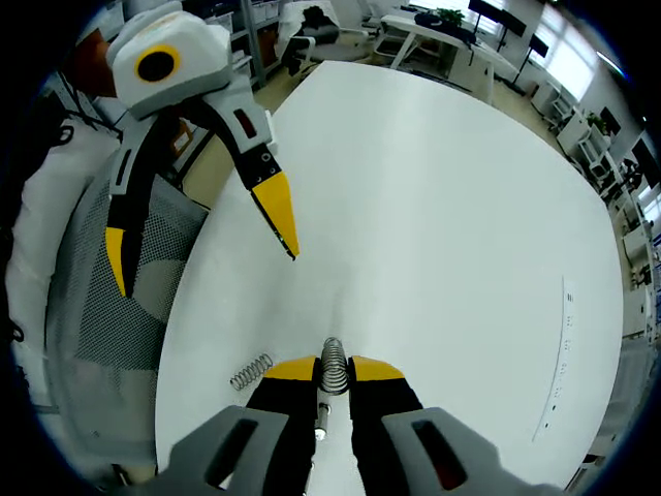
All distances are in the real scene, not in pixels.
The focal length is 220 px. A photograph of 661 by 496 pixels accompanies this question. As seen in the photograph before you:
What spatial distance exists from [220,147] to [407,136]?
1.546 metres

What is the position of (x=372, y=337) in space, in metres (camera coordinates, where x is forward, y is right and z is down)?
(0.208, 0.038, 0.082)

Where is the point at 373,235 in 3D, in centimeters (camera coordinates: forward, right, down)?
(24.3, 4.4, -2.4)

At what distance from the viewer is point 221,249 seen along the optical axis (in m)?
0.238

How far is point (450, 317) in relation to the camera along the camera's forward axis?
212 millimetres

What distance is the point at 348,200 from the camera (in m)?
0.257

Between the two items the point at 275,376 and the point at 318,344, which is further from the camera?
the point at 318,344

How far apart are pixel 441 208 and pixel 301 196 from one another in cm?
18.1

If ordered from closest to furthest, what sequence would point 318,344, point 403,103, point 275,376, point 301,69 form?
1. point 275,376
2. point 318,344
3. point 403,103
4. point 301,69

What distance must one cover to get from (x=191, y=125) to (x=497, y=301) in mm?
1783

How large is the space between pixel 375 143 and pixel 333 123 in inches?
3.14

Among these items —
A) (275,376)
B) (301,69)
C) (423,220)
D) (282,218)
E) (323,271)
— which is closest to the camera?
(275,376)

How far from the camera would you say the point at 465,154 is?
11.52 inches

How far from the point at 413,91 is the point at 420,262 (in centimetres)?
39.9

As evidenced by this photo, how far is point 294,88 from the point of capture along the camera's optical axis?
156.9 cm

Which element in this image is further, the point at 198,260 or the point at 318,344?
the point at 198,260

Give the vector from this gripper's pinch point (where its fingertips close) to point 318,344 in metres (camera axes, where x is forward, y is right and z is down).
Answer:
(0.080, -0.020, 0.027)

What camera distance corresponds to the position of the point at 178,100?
87 mm

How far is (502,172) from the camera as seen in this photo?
286mm

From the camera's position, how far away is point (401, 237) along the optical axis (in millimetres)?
243

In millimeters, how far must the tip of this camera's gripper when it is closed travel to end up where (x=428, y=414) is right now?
80

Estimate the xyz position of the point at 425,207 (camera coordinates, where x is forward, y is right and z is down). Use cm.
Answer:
(25.6, 11.5, -6.2)

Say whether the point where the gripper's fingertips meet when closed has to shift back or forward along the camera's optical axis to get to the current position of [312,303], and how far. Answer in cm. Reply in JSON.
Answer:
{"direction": "forward", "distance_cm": 9.4}

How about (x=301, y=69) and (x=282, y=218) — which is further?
(x=301, y=69)

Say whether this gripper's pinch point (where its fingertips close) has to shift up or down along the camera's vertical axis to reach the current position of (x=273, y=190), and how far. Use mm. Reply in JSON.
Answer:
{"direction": "up", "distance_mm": 98}

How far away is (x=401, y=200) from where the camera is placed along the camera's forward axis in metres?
0.258

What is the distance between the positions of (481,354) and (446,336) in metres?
0.060
